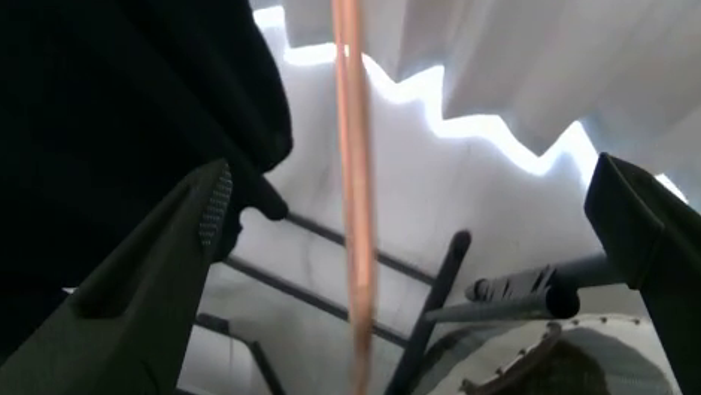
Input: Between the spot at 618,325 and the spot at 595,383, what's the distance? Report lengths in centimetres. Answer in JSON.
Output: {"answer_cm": 32.0}
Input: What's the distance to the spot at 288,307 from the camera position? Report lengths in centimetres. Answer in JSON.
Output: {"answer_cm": 103.9}
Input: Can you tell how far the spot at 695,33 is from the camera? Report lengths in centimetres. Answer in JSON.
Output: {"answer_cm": 63.3}
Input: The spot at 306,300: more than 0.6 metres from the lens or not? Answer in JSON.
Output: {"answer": true}
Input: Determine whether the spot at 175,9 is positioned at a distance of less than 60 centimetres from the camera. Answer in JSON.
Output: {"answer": true}
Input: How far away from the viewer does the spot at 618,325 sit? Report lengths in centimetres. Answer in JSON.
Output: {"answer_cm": 61.2}
